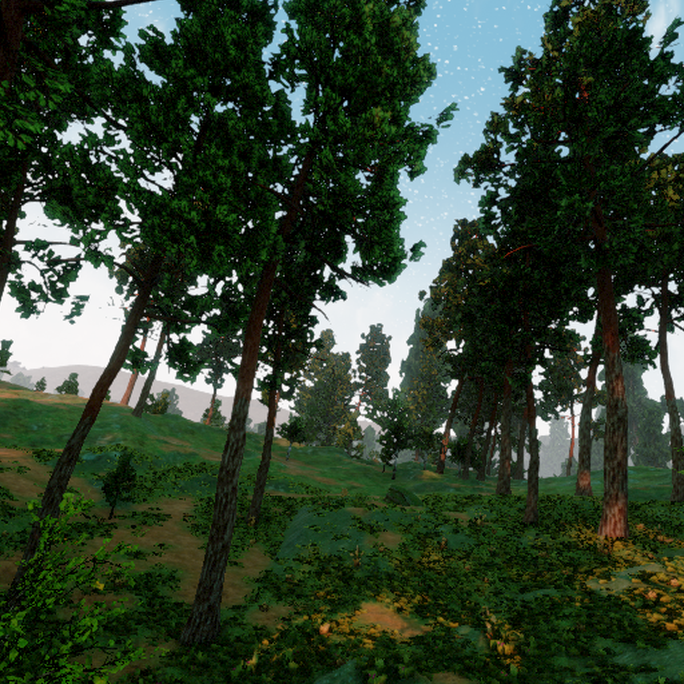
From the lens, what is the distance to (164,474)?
3322 cm

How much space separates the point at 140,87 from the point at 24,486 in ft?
73.6

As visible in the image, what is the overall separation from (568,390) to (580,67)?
1993 inches

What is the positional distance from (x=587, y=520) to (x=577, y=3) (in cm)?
3690

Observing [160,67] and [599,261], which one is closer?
[160,67]

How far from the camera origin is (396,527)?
24.5 meters

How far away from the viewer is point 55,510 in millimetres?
13760

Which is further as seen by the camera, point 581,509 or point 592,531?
point 581,509

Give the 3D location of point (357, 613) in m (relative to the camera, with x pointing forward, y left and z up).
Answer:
(15.03, -0.55, -9.91)

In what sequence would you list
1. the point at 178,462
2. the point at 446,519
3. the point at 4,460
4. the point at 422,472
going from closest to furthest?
the point at 446,519
the point at 4,460
the point at 178,462
the point at 422,472

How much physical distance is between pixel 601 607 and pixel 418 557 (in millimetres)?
8736

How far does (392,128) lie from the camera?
15711 millimetres

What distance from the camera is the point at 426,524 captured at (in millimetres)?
25323

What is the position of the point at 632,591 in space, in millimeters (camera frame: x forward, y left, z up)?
(14452, -10096, -8697)

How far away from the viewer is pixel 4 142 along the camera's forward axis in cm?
1952

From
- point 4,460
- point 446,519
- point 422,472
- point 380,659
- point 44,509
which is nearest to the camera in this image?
point 380,659

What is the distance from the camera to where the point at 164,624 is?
13.8 metres

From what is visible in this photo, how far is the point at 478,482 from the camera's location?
45.0 m

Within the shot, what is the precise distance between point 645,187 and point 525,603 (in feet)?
126

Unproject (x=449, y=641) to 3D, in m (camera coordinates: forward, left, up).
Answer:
(12.38, -3.23, -9.03)

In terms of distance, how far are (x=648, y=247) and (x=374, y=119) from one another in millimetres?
30651

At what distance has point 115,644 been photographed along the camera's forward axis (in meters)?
12.2

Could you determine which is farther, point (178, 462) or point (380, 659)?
point (178, 462)
